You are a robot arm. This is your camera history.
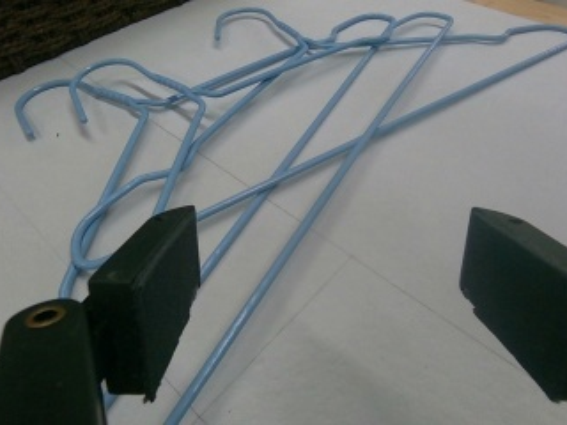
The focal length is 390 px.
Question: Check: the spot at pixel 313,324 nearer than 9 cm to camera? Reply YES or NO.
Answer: NO

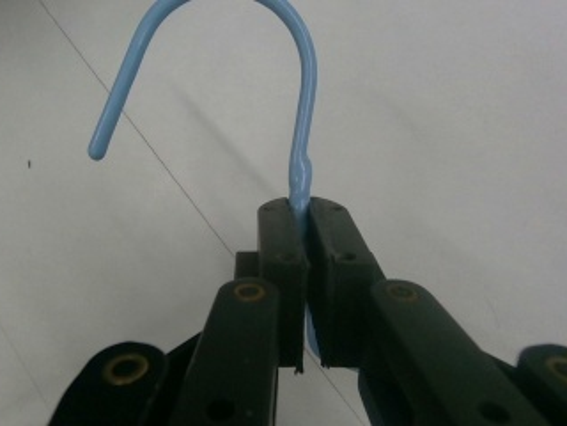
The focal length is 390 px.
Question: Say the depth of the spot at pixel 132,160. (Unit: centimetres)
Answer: 16.8 cm

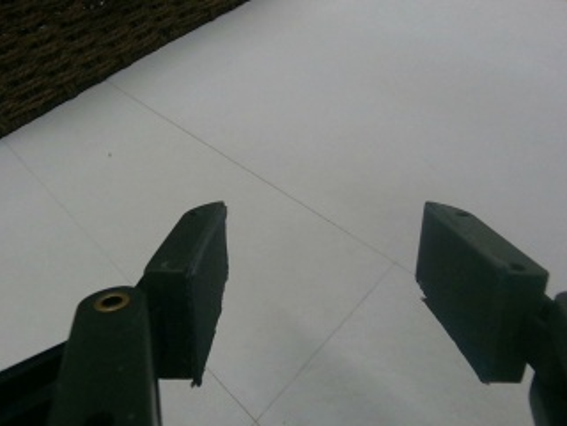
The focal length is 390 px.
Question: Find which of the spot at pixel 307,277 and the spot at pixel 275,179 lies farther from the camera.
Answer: the spot at pixel 275,179

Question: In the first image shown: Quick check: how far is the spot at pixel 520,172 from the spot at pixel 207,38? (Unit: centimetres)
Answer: 25.7 cm

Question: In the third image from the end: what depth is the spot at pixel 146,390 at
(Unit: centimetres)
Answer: 7.1 cm

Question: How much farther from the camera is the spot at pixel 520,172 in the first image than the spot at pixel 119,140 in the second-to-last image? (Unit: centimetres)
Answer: 4.1 cm

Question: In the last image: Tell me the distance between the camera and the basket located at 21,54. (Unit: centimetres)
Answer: 27.8 cm

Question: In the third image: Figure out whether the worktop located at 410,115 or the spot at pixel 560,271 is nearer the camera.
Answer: the spot at pixel 560,271

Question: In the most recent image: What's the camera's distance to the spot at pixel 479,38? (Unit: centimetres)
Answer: 29.5 cm

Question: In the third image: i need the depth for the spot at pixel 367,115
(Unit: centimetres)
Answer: 25.3 cm

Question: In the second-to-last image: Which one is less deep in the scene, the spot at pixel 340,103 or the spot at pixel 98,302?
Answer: the spot at pixel 98,302

